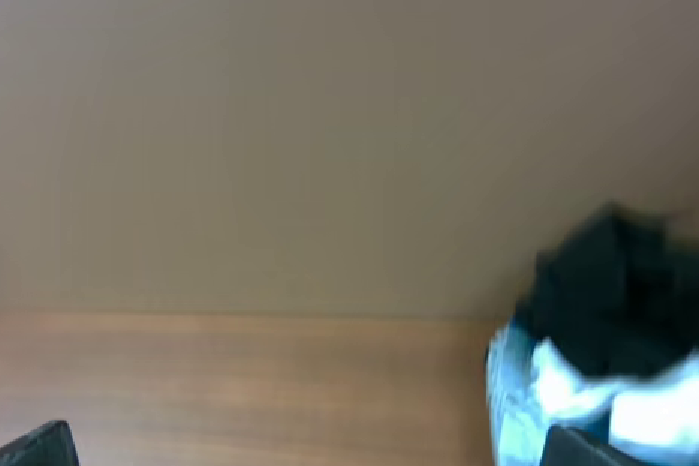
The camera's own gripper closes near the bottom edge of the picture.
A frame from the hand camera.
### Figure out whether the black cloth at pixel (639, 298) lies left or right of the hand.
Right

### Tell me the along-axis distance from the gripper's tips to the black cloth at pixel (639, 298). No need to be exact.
0.26 m

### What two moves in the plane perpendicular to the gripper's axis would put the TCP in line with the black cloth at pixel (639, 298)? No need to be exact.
Right: 0.24 m; down: 0.10 m

